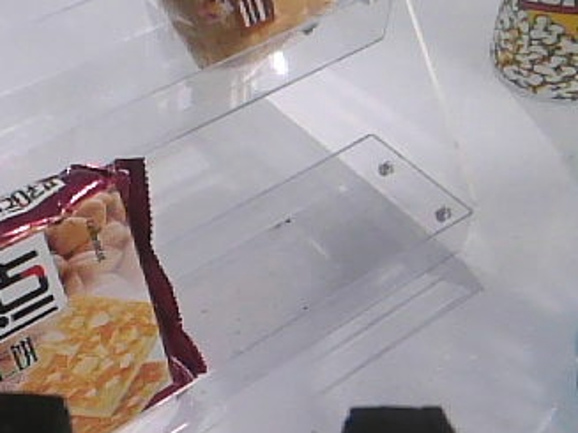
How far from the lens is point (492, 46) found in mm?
605

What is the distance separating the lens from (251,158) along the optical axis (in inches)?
20.94

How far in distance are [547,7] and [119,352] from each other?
0.34 meters

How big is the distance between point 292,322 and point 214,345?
0.04 meters

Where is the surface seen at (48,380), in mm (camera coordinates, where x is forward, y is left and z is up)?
(339, 96, -66)

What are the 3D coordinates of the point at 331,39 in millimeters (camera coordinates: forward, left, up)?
(430, -20, 86)

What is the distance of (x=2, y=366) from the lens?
0.32 m

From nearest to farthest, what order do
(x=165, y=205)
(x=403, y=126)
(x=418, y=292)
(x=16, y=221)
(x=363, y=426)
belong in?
1. (x=363, y=426)
2. (x=16, y=221)
3. (x=418, y=292)
4. (x=165, y=205)
5. (x=403, y=126)

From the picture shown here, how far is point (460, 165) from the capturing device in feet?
1.76

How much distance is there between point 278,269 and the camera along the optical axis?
1.547 ft

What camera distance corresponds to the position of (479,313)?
1.507ft

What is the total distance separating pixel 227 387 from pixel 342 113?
0.721 feet

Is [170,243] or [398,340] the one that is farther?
[170,243]

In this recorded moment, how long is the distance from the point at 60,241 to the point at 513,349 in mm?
241

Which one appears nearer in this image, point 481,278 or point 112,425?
point 112,425

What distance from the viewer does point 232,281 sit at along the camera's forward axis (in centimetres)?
46.3

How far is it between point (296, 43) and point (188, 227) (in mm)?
130

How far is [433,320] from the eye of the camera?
0.45 meters

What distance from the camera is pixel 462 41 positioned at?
625 millimetres

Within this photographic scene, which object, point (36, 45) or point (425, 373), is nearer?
point (425, 373)

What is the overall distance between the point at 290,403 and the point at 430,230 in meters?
0.14

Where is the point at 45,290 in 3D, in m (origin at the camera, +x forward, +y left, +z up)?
(0.322, 0.092, -0.028)

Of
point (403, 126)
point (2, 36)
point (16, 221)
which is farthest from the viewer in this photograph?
point (2, 36)
